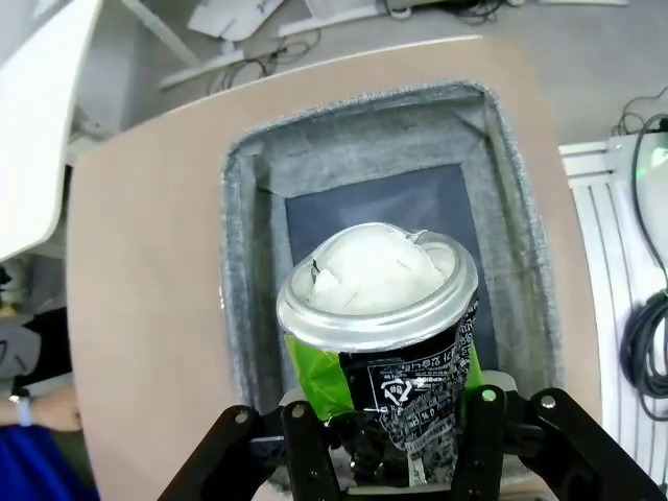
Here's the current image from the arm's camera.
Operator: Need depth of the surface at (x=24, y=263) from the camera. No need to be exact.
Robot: 63 in
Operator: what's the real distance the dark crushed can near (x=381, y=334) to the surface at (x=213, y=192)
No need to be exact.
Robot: 13 in
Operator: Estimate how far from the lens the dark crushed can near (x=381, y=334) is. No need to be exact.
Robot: 4 in
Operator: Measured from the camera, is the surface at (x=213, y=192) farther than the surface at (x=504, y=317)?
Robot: yes
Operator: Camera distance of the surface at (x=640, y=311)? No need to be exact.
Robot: 14 in
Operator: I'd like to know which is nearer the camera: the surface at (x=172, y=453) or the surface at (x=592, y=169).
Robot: the surface at (x=172, y=453)
